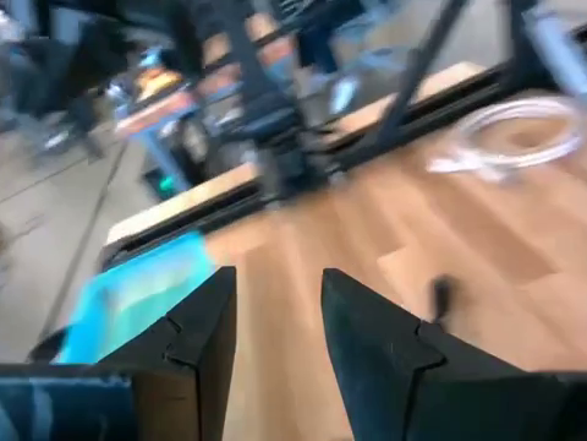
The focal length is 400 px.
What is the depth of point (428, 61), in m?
0.547
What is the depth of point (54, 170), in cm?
489.6
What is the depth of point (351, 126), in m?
0.715
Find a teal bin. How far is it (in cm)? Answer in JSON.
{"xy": [135, 293], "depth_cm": 59.8}
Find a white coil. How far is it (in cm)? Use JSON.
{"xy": [471, 158], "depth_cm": 50.4}
